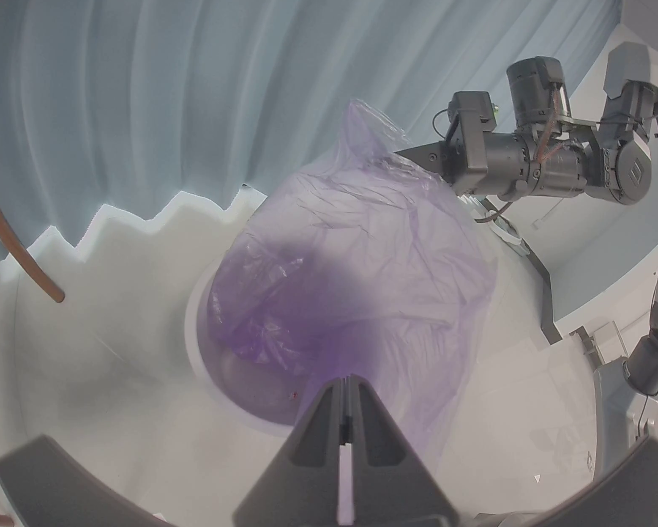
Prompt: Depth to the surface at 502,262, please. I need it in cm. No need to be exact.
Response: 122

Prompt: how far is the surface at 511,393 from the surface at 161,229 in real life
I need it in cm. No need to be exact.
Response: 124

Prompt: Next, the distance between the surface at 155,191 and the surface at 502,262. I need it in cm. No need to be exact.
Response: 177

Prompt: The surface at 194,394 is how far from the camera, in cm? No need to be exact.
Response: 31

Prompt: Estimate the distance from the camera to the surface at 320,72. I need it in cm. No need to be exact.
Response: 37

